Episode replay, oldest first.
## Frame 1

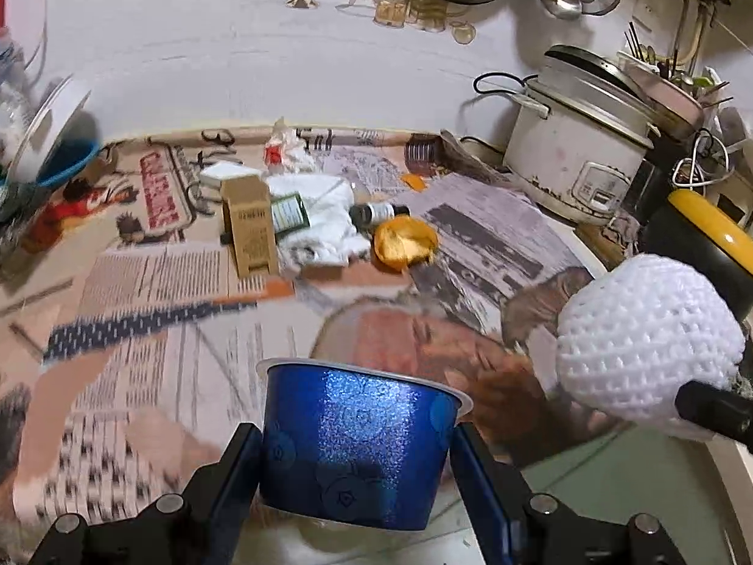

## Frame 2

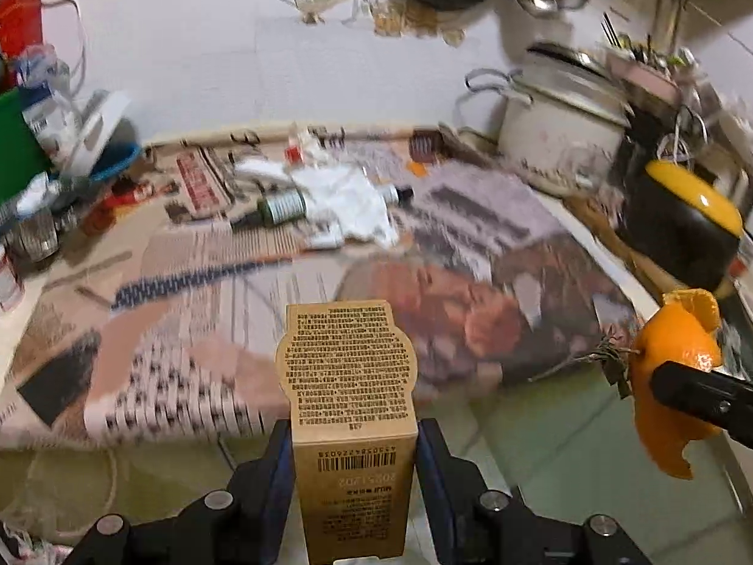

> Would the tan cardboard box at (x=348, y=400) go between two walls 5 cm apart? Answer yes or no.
Yes
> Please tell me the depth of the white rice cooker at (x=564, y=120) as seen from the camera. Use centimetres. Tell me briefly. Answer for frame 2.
49.6 cm or so.
